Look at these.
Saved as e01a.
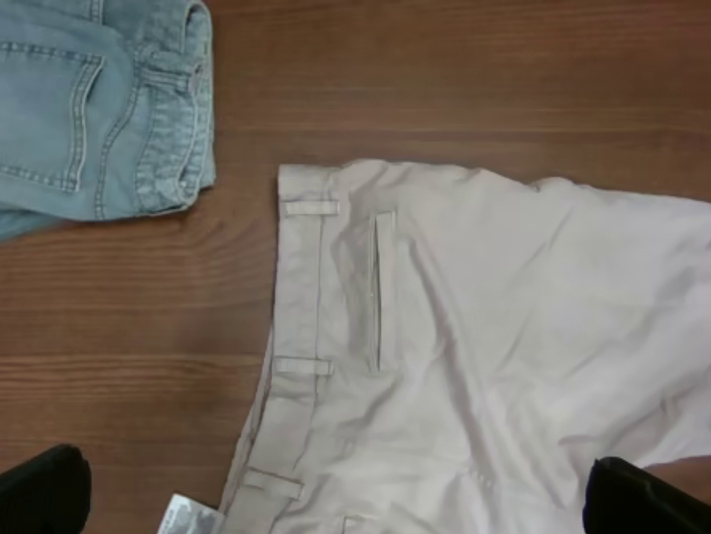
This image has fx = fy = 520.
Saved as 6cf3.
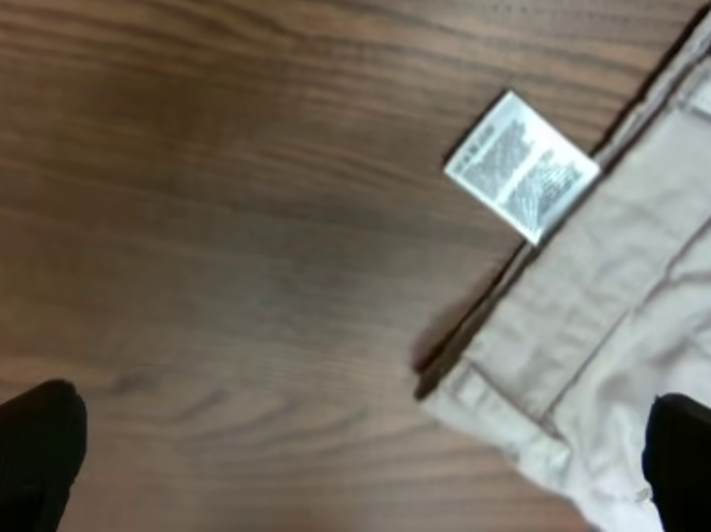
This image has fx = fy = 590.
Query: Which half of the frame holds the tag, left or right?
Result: right
